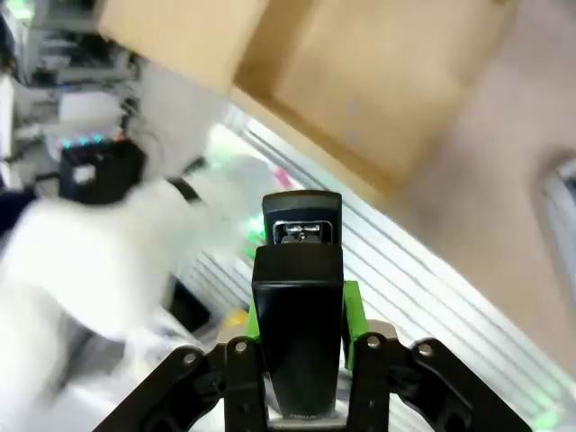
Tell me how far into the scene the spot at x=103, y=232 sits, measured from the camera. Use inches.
Approximately 11.2 inches.
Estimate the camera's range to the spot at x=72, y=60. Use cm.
About 131.7 centimetres from the camera.
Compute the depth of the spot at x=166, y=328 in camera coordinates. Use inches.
27.5 inches from the camera.
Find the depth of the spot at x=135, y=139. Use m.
Estimated at 1.793 metres.
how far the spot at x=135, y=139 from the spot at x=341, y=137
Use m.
It comes to 1.798 metres.
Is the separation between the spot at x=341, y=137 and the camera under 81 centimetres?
Yes
